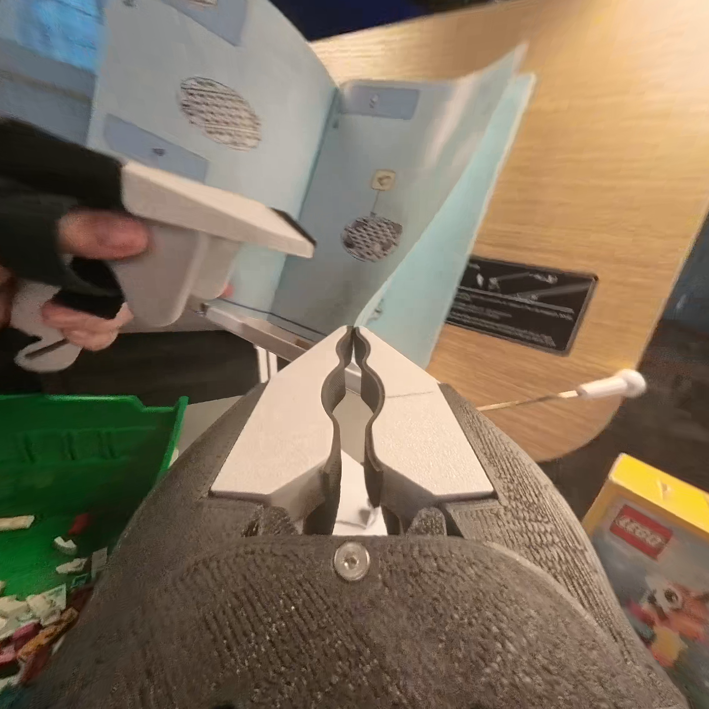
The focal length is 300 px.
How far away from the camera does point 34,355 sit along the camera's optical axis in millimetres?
162

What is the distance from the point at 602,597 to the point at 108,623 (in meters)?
0.080

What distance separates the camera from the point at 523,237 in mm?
151

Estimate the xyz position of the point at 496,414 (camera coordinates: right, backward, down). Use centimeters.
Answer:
(7.2, -15.2, 3.1)

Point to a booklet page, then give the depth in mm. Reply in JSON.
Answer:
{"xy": [441, 268], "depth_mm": 169}

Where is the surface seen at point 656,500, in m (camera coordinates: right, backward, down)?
(0.159, -0.156, 0.077)

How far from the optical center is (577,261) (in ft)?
0.459

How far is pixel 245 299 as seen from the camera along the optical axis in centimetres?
22.7

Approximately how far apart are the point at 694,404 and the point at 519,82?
275.0cm

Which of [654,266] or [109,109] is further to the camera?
[109,109]

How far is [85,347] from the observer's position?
167mm

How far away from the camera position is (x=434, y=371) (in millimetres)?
167

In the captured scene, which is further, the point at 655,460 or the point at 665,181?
the point at 655,460

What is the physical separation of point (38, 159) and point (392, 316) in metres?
0.153

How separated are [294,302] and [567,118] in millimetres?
181

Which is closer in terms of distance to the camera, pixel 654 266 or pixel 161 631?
pixel 161 631

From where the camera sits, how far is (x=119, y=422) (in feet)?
0.726

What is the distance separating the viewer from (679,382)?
6.315 ft
